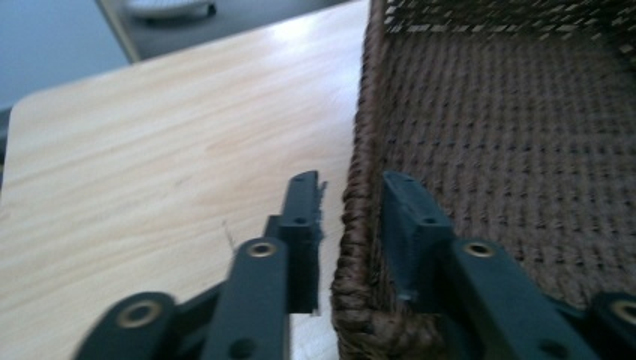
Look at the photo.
How far off is the point at column 78, row 15 from whoever took this picture (cm)? Number only.
113
How far is the point at column 254, row 84 from me, looking through this camera (cm)? Number only.
35
Depth to the point at column 566, row 231, please. Measure in cm. Number only.
21
